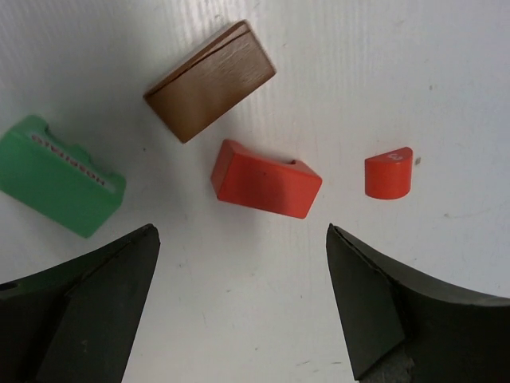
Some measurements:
Input: Gripper's leading side when heading for the green block at (50, 175), camera view: right or left?
Output: left
Input: Placing a thin print of this photo face up on a lightbox and looking down, which side would the green block at (50, 175) appear on: left or right?
Output: left
